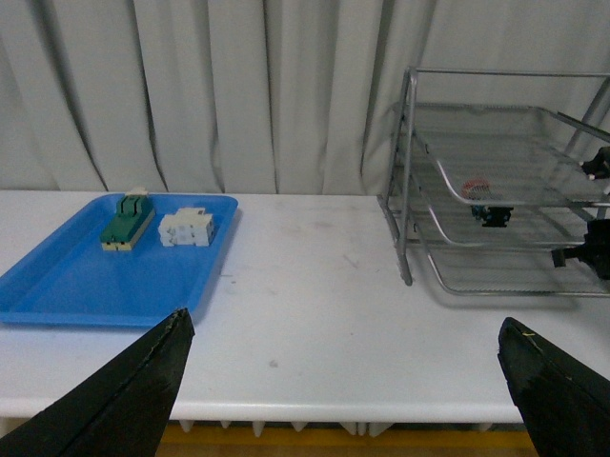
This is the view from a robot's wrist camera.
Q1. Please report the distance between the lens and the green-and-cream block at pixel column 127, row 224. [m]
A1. Around 0.605 m

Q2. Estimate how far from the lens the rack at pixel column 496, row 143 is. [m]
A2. Around 0.685 m

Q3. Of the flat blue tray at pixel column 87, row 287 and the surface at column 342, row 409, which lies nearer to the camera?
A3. The surface at column 342, row 409

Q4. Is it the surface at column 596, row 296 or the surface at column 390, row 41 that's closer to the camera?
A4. The surface at column 596, row 296

